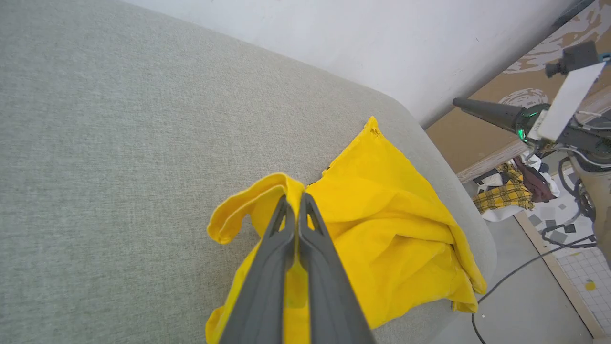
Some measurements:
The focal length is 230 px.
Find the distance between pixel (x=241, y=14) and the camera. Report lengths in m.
0.482 m
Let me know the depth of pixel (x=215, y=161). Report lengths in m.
0.209 m
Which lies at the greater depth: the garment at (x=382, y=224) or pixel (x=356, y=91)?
Pixel (x=356, y=91)
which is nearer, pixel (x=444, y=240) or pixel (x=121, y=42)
Pixel (x=121, y=42)
